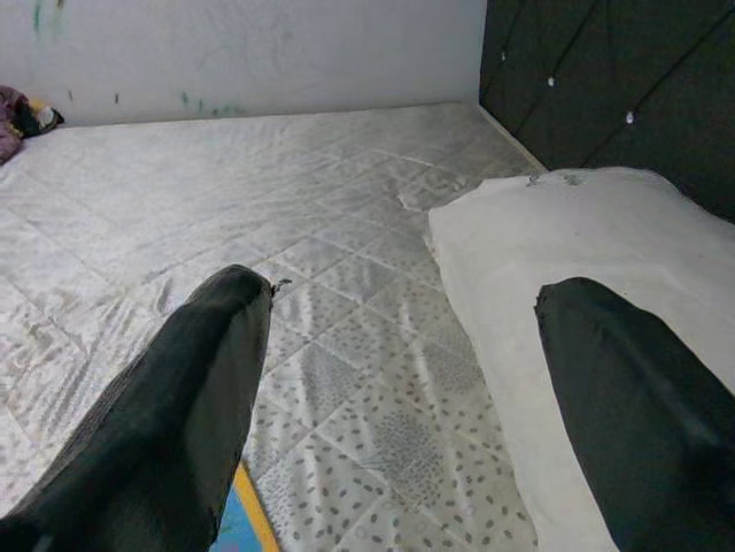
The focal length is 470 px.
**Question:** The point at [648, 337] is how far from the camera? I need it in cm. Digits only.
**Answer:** 7.4

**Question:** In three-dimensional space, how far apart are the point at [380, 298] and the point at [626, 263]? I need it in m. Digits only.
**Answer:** 0.328

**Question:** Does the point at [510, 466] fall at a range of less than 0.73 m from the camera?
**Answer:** yes

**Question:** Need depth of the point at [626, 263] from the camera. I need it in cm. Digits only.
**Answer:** 46.0

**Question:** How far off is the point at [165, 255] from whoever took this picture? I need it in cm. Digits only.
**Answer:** 78.1

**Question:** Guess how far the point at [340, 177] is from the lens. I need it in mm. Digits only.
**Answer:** 1008

